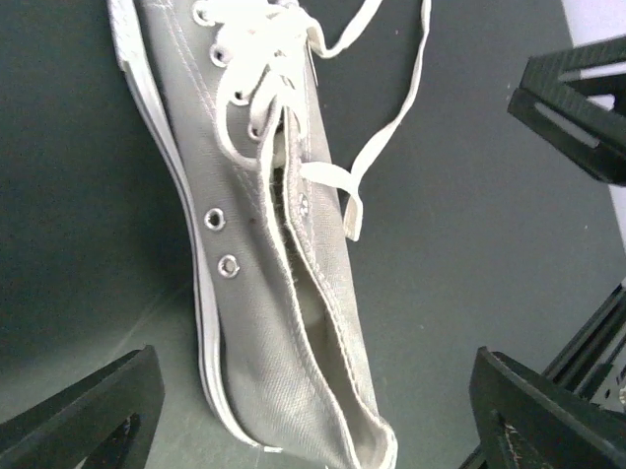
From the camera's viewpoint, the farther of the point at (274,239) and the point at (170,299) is the point at (170,299).
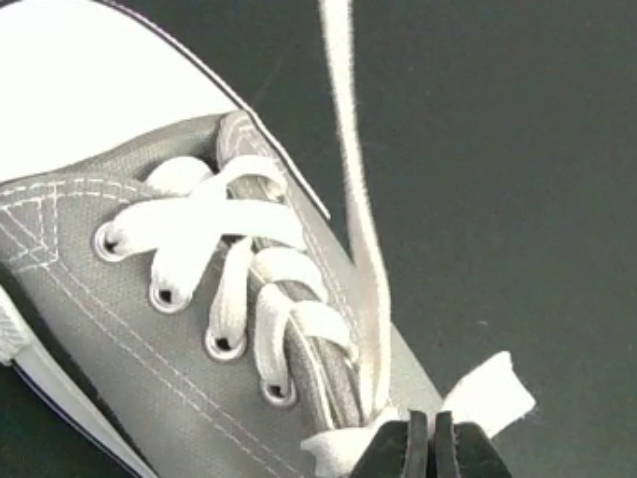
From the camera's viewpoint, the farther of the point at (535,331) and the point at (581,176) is the point at (581,176).
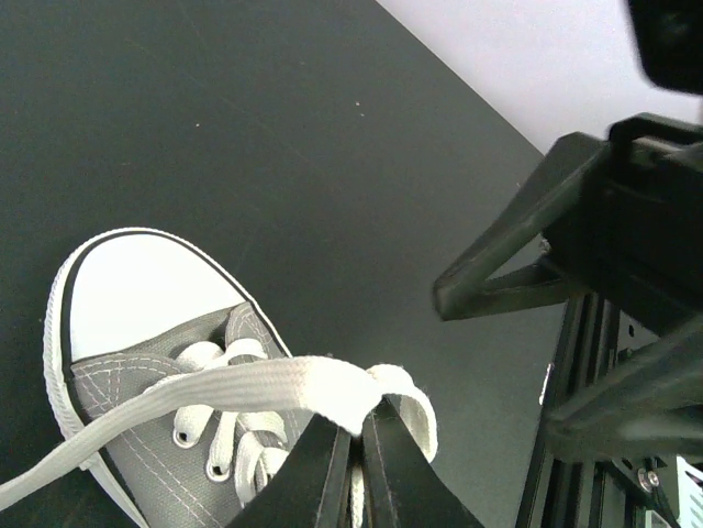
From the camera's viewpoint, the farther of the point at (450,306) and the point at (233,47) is the point at (233,47).
